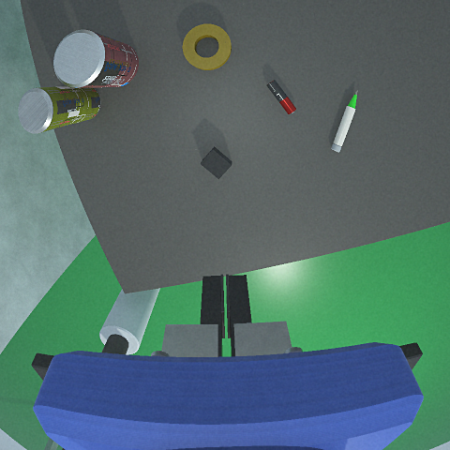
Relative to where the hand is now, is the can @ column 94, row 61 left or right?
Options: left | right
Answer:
left
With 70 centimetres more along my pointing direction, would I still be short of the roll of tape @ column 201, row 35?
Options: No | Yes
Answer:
No
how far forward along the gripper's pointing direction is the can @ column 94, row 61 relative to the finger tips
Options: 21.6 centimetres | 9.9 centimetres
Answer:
21.6 centimetres
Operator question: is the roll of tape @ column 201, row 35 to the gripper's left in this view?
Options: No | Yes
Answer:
Yes
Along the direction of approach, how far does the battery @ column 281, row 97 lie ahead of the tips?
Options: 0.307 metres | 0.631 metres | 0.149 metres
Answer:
0.307 metres
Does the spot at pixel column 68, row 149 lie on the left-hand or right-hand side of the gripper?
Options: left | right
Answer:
left
